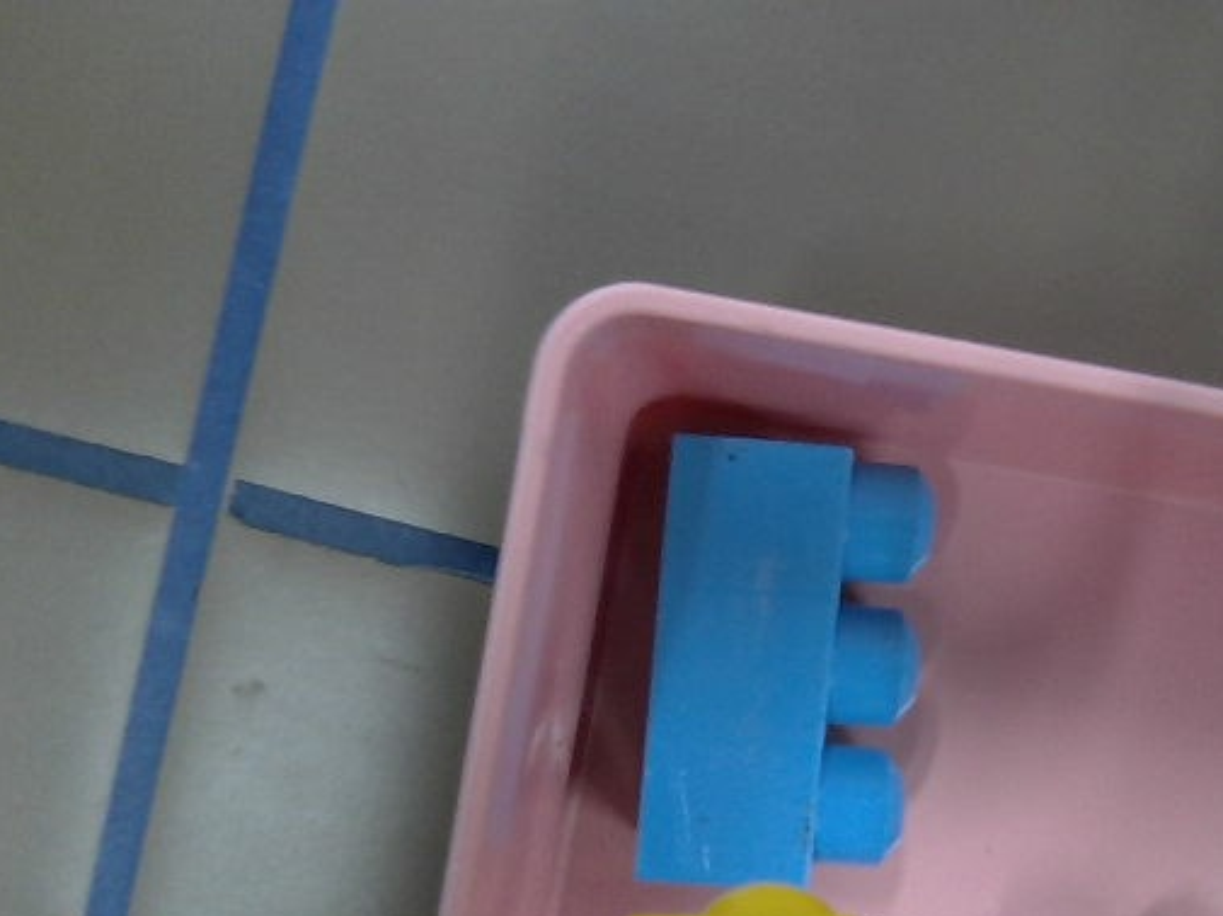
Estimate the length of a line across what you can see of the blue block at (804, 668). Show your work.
Actual size ≈ 5.8 cm
Endpoints: (653, 655), (917, 678)
Size in the image = sqrt((917 - 653)^2 + (678 - 655)^2) = 265 px
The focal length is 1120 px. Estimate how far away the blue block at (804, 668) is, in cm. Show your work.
Distance from the camera = focal length * actual size / size in the image = 1120 * 5.8 / 265 = 24.5 cm
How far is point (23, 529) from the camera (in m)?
0.26
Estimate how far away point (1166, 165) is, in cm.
26.3
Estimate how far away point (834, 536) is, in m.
0.23
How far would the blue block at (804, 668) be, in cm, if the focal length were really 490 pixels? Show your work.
Distance from the camera = focal length * actual size / size in the image = 490 * 5.8 / 265 = 10.7 cm
